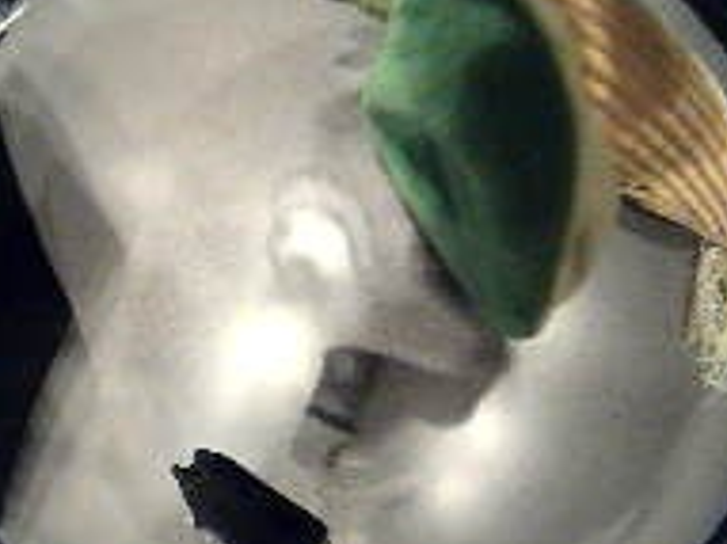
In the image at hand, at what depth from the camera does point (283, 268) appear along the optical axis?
3.69 inches

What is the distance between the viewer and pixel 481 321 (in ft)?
0.302

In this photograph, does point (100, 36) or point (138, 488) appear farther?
point (100, 36)

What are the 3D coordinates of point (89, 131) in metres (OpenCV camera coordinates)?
(-0.148, -0.081, 0.100)

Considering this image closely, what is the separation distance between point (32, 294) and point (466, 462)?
0.616ft

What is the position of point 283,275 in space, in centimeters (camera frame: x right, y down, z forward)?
(-2.7, 0.1, 9.3)

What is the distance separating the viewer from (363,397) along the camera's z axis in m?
0.090

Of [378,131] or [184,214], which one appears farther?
[184,214]

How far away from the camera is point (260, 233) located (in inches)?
3.73

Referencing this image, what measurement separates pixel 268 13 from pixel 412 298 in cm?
14.8

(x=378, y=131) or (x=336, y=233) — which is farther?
(x=336, y=233)

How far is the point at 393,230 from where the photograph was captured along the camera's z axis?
0.310ft

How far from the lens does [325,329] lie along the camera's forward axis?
92 millimetres

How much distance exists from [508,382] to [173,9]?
0.837 feet

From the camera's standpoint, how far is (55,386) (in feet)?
0.292

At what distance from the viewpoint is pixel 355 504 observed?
0.087m

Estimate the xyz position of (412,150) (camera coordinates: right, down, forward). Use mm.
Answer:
(12, -27, 62)

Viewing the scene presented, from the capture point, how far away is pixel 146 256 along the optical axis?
0.094 meters

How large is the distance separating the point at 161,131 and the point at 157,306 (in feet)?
0.264

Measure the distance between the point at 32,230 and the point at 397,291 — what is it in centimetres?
19.7

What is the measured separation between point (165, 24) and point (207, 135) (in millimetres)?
103
